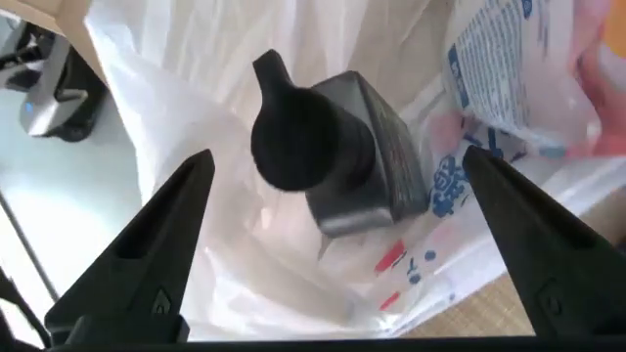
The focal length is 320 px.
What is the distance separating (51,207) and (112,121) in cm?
54.8

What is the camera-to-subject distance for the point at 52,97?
50.22 inches

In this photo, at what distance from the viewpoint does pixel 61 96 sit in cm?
129.3

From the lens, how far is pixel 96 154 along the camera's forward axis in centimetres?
145.0

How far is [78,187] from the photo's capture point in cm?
147.3

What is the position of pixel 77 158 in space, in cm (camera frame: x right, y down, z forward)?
(-110.3, -8.1, 150.2)

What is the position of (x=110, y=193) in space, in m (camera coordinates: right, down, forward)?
(-0.873, 0.074, 1.382)

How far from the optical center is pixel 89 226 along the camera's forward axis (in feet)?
4.619

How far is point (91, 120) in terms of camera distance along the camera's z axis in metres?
1.442

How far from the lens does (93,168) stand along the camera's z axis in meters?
1.445

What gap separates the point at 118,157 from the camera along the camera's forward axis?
138.9 centimetres

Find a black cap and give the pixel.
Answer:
(304, 147)

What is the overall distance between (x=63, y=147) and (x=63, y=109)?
32.4 cm

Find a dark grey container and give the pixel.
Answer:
[380, 191]
